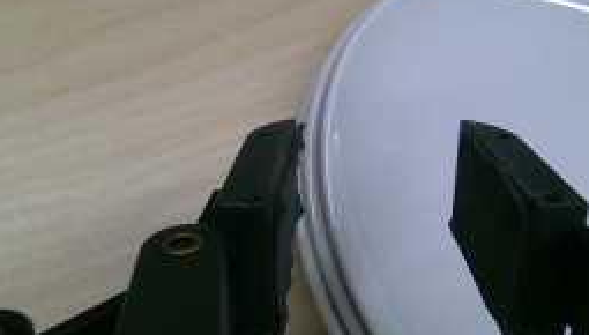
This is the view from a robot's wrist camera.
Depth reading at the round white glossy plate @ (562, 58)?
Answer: Maybe 21.3 cm.
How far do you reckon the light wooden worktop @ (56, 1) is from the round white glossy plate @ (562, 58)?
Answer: It comes to 20.9 cm.
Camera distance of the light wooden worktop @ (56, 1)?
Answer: I'd estimate 18.8 cm.
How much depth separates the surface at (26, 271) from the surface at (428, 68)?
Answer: The surface at (428, 68) sits 4.4 cm further back.
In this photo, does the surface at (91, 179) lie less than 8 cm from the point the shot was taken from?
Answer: no
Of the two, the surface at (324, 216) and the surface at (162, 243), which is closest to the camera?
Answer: The surface at (162, 243), I think.
